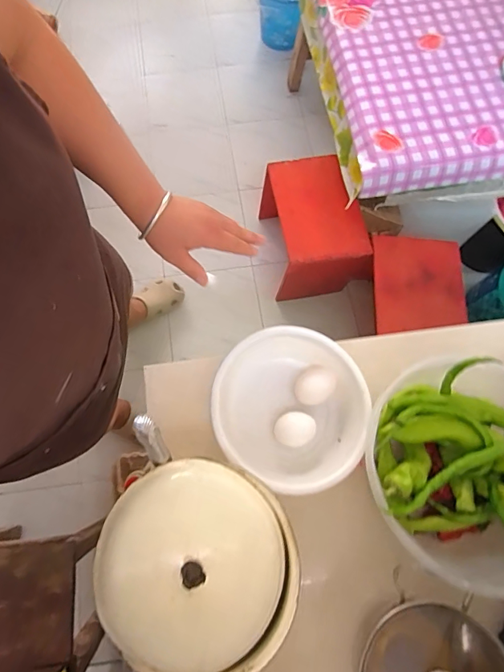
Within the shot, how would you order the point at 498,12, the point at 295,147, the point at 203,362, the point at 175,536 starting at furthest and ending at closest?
the point at 295,147
the point at 498,12
the point at 203,362
the point at 175,536

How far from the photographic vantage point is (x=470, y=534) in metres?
0.57

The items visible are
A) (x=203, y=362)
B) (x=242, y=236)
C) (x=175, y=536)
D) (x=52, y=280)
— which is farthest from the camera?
(x=203, y=362)

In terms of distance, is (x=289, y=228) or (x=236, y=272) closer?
(x=289, y=228)

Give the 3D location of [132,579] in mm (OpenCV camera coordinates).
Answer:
(-119, 231, 431)

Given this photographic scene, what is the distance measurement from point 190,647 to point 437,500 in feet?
1.05

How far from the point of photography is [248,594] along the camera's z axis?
447 millimetres

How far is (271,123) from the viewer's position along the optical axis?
1.58m

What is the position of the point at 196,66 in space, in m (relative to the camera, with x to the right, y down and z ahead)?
(-0.234, -1.113, 1.608)

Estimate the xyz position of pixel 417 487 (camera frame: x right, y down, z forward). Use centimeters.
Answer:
(18.3, 16.6, 52.9)

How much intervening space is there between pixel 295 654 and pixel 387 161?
35.74 inches

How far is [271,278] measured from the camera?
1.47 m

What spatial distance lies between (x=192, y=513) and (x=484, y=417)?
358 millimetres

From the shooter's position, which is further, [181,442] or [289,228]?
[289,228]

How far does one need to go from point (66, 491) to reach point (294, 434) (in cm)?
95.9

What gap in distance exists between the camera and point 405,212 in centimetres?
119.3

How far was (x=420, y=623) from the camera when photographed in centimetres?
55.3

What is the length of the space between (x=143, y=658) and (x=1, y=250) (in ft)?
1.33

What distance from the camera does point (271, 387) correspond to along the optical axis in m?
0.60

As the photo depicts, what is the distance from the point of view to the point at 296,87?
1592 millimetres

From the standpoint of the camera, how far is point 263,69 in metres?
1.63

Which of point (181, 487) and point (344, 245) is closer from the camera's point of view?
point (181, 487)

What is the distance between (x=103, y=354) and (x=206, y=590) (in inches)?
9.76
